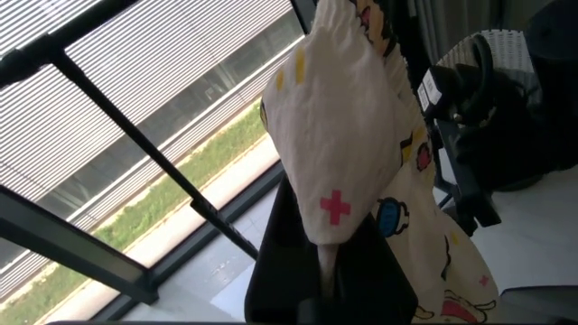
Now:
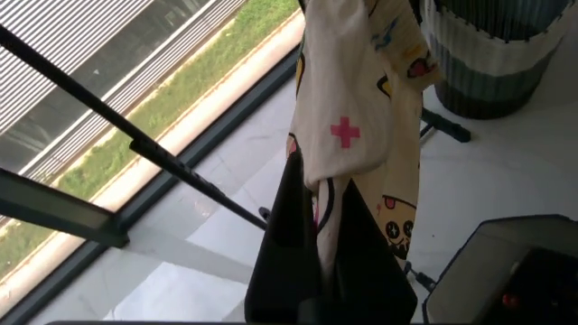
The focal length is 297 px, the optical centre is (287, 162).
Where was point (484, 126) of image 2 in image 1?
[503, 199]
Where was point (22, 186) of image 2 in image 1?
[78, 238]
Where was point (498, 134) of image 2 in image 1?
[517, 208]
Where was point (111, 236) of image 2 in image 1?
[143, 291]
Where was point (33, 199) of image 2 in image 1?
[85, 250]
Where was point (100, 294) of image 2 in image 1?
out of view
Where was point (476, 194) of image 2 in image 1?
[500, 266]
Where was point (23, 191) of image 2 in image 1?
[79, 242]
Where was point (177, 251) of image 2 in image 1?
[203, 311]
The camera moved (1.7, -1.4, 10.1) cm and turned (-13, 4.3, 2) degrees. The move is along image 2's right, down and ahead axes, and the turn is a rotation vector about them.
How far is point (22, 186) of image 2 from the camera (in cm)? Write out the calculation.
Match in image 1: (78, 238)
Lens distortion: small
Without the rotation = (78, 238) rotated by (13, -4.3, -2) degrees = (53, 179)
Parallax in x = 53 - 22 = 31 px
Pixels from centre = 53 - 287 = -234 px
Depth = (focal length · move right - pixels from centre · move ahead) / parallax = (297 · 1.7 - (-234) · 10.1) / 31 = (504.9 - (-2363.4)) / 31 = 2868.3 / 31 = 92.5 cm
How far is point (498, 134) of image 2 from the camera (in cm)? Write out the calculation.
Match in image 1: (517, 208)
Lens distortion: small
Without the rotation = (517, 208) rotated by (13, -4.3, -2) degrees = (482, 132)
Parallax in x = 482 - 498 = -16 px
Pixels from centre = 482 - 287 = 195 px
Depth = (focal length · move right - pixels from centre · move ahead) / parallax = (297 · 1.7 - 195 · 10.1) / (-16) = (504.9 - 1969.5) / (-16) = -1464.6 / (-16) = 91.5 cm
